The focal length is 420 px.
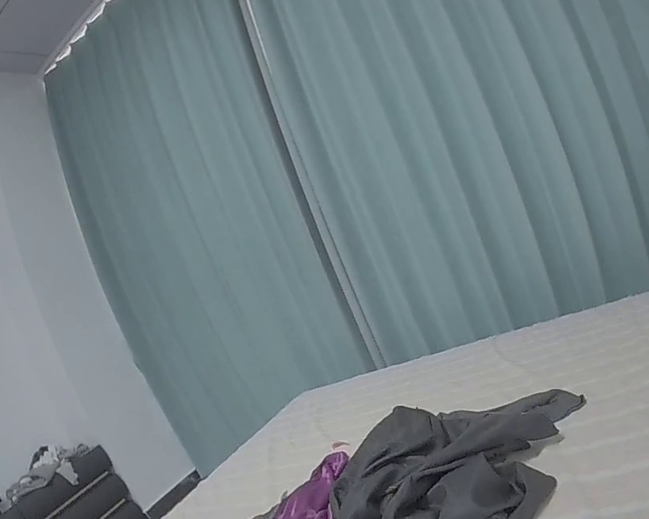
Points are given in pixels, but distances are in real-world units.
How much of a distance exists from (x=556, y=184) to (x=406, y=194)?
595 mm

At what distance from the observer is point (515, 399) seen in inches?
29.58

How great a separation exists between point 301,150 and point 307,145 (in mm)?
33

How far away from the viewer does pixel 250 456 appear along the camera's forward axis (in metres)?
1.205

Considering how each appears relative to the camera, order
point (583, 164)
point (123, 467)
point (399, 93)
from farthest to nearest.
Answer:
point (123, 467) → point (399, 93) → point (583, 164)

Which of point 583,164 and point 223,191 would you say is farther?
point 223,191

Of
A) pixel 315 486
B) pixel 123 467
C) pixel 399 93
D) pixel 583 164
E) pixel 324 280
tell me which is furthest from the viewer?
pixel 123 467

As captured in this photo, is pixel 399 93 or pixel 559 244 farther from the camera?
pixel 399 93

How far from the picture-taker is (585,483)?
406 millimetres

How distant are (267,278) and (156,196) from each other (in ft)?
2.683

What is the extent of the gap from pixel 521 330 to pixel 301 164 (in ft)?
3.874

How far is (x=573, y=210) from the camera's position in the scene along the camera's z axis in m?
1.411

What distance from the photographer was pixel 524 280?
4.992ft

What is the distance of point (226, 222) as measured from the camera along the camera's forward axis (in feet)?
7.066

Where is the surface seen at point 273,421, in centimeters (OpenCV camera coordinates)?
(-20.7, 57.3, 150.0)

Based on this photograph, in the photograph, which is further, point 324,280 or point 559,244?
point 324,280

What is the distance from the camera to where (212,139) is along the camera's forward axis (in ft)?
6.992

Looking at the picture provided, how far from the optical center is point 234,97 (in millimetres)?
2044

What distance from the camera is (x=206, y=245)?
2235 millimetres

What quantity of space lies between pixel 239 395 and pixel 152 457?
756 mm

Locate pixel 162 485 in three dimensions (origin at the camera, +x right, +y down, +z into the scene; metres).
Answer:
(-1.072, 1.283, 2.370)

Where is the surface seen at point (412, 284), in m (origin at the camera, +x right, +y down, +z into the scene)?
(0.362, 0.098, 1.746)

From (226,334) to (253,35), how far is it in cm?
143.7
